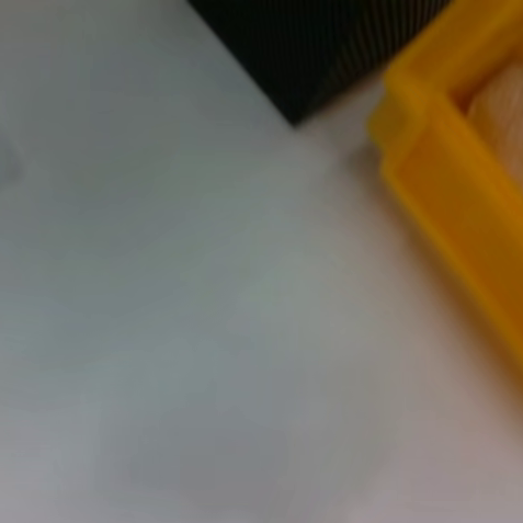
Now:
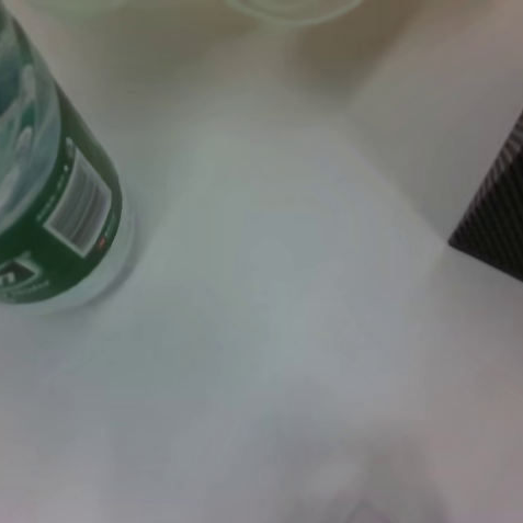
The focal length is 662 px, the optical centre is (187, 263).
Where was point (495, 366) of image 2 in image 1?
[164, 110]
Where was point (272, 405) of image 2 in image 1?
out of view
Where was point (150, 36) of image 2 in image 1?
out of view
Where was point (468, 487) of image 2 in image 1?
[102, 182]
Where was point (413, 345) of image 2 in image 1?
[112, 74]
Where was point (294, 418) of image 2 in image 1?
out of view
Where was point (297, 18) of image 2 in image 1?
out of view
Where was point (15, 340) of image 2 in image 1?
out of view
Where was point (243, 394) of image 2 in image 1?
out of view
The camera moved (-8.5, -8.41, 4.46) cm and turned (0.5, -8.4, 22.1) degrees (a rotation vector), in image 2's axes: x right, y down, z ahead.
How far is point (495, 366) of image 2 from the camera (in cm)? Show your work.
Same point in image 1: (164, 110)
Lens distortion: small
Without the rotation = (164, 110) rotated by (-0.5, 8.4, -22.1) degrees = (204, 117)
Shift in x = 204 - 495 = -291 px
Pixels from centre = 204 - 187 = 17 px
Depth = (focal length * move right - pixels from centre * move ahead) / shift = (662 * (-8.5) - 17 * 4.46) / (-291) = (-5627 - 75.82) / (-291) = -5702.82 / (-291) = 19.6 cm
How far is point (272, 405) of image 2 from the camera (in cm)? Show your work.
Same point in image 1: out of view, so can't triangulate
Depth by eye: about 20.6 cm
